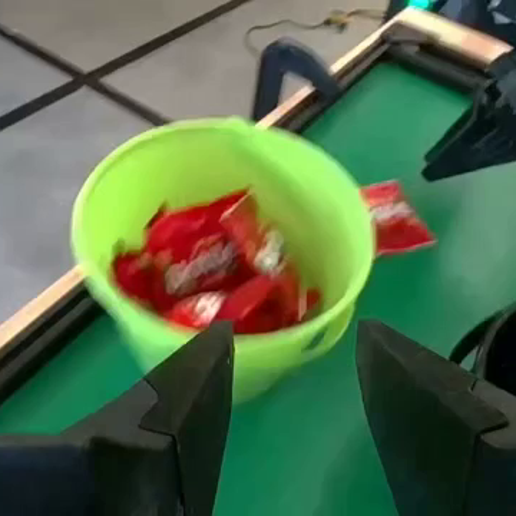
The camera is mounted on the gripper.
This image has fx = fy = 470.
The left-right offset of the round lime green plastic bucket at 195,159 with respect to the end effector is 4.9 cm to the left.
Depth-wise, along the approach, the red packet at 403,234 lies in front of the fingers by 28.3 cm.
To reach the red packet at 403,234, the hand has to go right.
